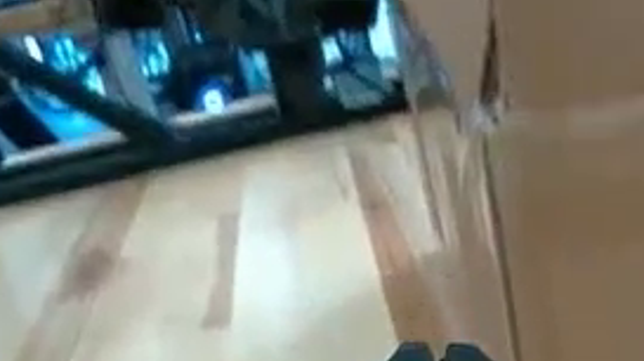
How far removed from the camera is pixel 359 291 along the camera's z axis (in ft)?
1.35

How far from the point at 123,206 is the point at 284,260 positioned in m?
0.21

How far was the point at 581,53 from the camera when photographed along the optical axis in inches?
6.14

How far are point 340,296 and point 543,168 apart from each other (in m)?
0.26

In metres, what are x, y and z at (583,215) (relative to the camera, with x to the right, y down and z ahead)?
(0.059, 0.008, 0.170)

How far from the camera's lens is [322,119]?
642 mm

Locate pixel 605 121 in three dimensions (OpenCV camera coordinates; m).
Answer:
(0.061, -0.013, 0.162)

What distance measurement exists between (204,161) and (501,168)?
529 mm

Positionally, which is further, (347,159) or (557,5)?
(347,159)

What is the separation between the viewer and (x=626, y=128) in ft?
0.53

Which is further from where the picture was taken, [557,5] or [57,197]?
[57,197]

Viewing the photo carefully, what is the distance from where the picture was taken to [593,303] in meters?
0.18

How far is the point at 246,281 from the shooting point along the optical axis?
454 mm

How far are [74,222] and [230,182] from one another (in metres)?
0.12

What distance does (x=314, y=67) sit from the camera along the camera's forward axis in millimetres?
636

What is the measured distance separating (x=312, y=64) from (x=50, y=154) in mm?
249

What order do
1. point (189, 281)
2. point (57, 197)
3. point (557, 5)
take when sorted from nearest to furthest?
point (557, 5)
point (189, 281)
point (57, 197)

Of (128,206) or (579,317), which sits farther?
(128,206)

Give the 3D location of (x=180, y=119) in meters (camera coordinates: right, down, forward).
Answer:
(-0.121, -0.051, 0.683)

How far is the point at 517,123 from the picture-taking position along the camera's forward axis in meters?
0.16

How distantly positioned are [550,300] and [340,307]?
0.23m

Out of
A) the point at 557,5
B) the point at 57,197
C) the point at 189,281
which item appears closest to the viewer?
the point at 557,5

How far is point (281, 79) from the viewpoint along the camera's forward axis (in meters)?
0.64
